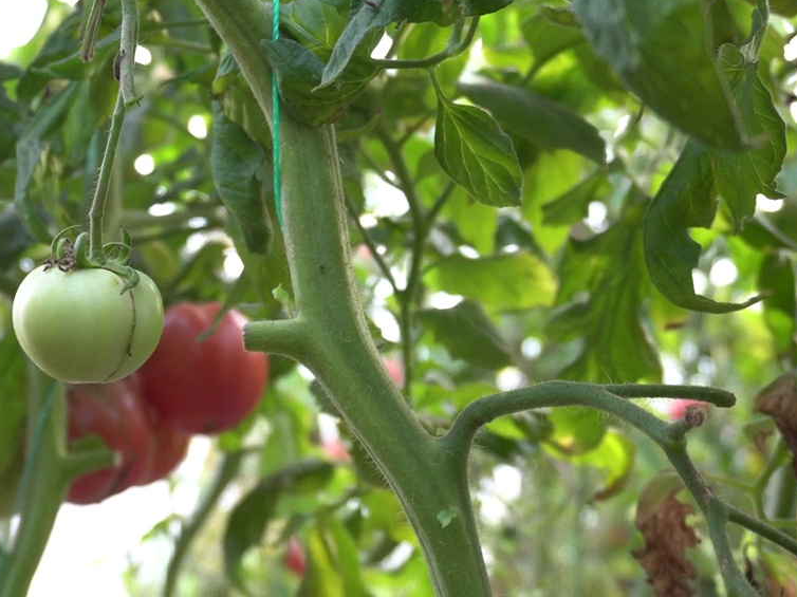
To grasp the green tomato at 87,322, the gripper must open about six centimetres.
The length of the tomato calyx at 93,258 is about four centimetres.
